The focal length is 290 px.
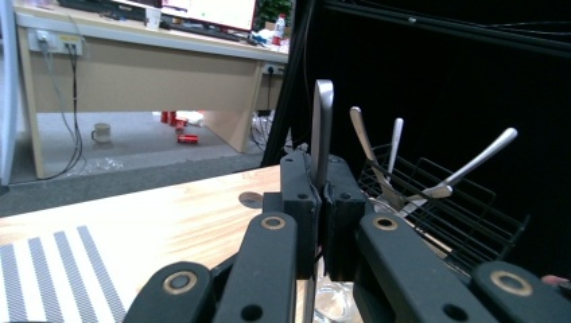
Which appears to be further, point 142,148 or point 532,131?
point 142,148

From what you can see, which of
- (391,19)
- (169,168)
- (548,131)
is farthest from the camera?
(169,168)

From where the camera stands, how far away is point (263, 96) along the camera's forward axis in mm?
2016

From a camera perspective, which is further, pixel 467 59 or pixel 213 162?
pixel 213 162

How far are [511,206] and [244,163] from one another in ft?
4.817

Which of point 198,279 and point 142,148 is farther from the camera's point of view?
point 142,148

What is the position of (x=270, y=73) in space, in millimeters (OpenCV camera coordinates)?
(-100, -587, 1950)

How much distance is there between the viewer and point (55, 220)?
0.358m

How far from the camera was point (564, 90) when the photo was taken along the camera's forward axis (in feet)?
2.846

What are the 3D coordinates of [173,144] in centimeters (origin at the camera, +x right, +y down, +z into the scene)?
(-76.3, -11.3, 199.0)

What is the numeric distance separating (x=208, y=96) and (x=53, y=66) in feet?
2.458

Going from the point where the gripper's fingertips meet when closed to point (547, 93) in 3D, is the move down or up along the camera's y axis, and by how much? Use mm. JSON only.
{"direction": "up", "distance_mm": 216}

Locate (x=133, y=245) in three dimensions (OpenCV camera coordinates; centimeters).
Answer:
(-18.4, 10.3, 35.4)

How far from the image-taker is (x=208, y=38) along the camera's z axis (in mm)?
1650

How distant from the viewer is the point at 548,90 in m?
0.891

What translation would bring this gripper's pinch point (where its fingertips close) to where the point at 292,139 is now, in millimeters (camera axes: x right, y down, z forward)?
(37, -139, 1646)

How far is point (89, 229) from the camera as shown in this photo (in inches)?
14.04

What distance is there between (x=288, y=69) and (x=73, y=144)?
131.2cm

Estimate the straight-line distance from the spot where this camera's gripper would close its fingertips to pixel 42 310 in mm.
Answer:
303

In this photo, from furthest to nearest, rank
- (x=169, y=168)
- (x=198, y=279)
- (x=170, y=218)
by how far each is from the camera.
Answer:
1. (x=169, y=168)
2. (x=170, y=218)
3. (x=198, y=279)

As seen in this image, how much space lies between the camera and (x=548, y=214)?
0.926 m

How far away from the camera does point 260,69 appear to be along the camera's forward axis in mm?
1887

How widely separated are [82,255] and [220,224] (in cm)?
16.7

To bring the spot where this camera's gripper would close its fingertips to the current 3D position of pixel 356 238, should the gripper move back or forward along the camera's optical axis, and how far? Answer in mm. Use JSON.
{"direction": "back", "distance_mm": 34}

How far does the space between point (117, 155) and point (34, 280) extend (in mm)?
1592

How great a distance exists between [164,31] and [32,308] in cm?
148.8

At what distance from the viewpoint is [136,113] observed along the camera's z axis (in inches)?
89.39
